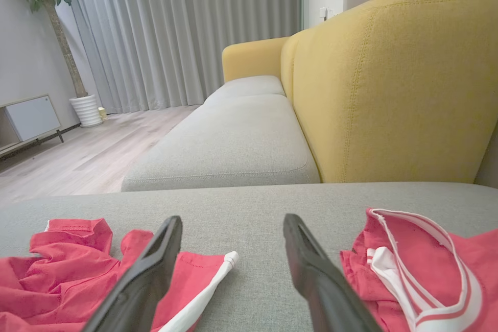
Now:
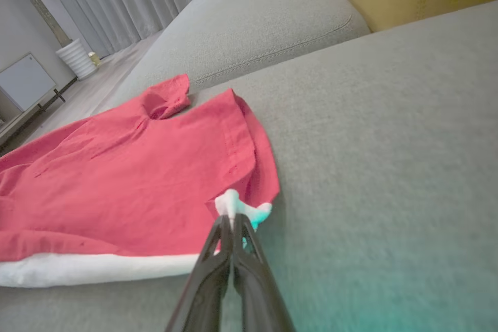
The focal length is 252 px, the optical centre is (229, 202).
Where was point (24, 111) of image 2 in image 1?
[22, 141]
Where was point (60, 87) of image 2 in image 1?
[62, 128]
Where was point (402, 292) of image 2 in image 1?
[279, 309]
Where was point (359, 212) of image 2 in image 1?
[272, 278]
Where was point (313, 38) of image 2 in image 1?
[281, 171]
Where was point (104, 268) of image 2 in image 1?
hidden
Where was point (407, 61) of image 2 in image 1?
[314, 212]
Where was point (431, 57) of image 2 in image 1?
[325, 214]
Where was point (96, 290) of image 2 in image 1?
hidden
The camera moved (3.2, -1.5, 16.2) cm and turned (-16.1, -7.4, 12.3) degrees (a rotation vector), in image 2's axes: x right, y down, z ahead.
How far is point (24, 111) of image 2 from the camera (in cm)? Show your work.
Match in image 1: (22, 141)
Lens distortion: too large to triangulate
Estimated depth ≈ 212.0 cm
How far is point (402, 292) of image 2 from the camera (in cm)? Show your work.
Match in image 1: (279, 309)
Lens distortion: small
Without the rotation = (279, 309) rotated by (16.1, 7.4, -12.3) degrees = (323, 220)
Parallax in x = 323 - 402 = -79 px
Pixels from centre = 323 - 229 = 94 px
Depth = (focal length × move right - pixels from centre × move ahead) / parallax = (252 × 3.2 - 94 × 16.2) / (-79) = (806.4 - 1522.8) / (-79) = -716.4 / (-79) = 9.1 cm
